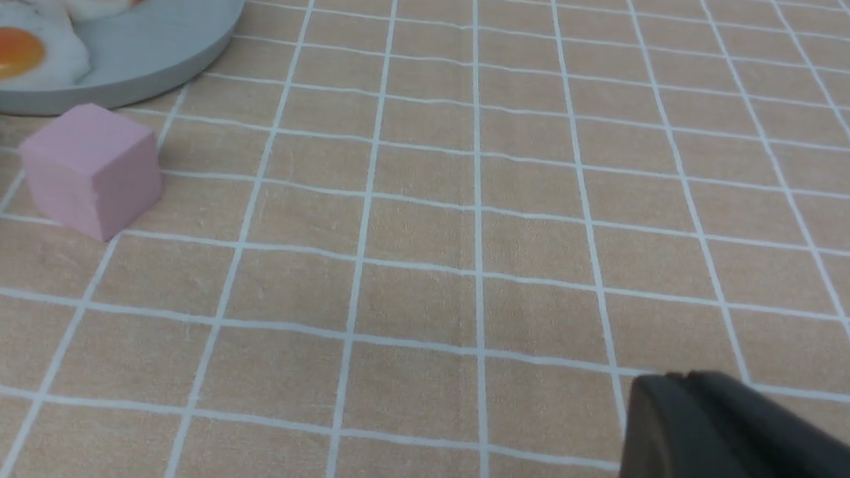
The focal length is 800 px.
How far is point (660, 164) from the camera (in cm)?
37.7
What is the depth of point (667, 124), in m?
0.402
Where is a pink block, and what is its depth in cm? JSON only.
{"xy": [90, 160], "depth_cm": 29.3}
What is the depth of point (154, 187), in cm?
32.4
